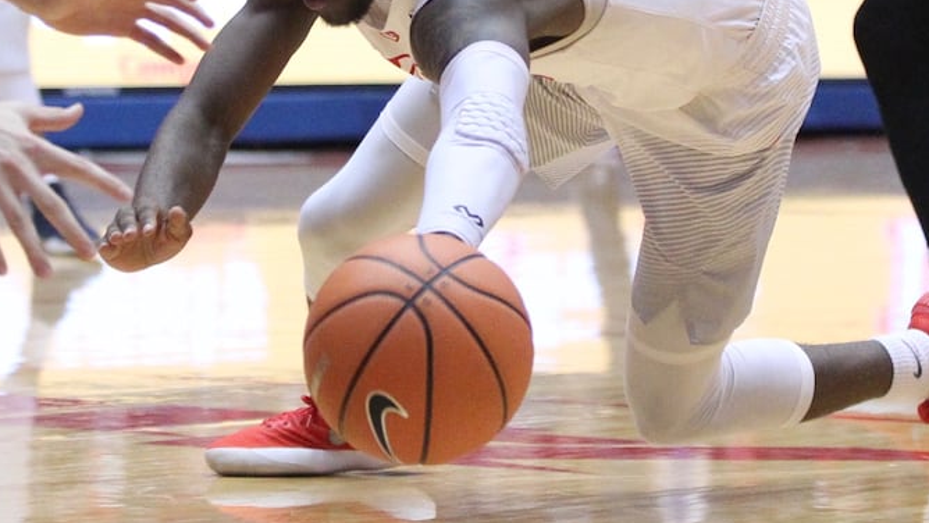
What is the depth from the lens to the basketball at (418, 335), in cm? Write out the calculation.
Edge pixels: (408, 233), (408, 467)
Physical size parallel to the image plane ≈ 29.1 cm
Size in the image = 467 - 233 = 234 px
Focal length ≈ 2600 px
Depth = focal length · physical size / size in the image = 2600 · 29.1 / 234 = 323.3 cm
